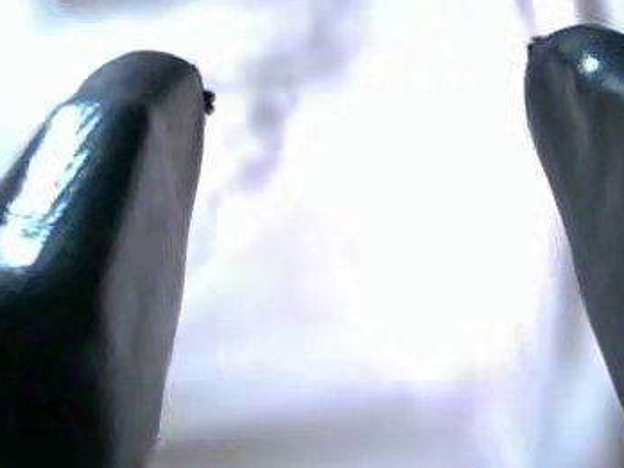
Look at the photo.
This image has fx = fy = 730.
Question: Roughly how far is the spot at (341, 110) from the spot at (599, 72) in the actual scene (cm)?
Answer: About 36.9 centimetres apart.

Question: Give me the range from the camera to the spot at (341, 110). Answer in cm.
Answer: Maybe 43.7 centimetres.

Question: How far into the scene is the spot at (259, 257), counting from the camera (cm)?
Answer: Its depth is about 37.9 centimetres.

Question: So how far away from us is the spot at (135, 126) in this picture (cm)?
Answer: It's roughly 6.9 centimetres from the lens.

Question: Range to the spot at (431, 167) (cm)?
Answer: Close to 37.4 centimetres.

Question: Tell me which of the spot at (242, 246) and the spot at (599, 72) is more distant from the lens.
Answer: I think the spot at (242, 246).

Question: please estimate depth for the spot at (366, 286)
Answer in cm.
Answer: Somewhere near 33.8 centimetres.

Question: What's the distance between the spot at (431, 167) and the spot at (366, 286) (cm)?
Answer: They're about 7.9 centimetres apart.

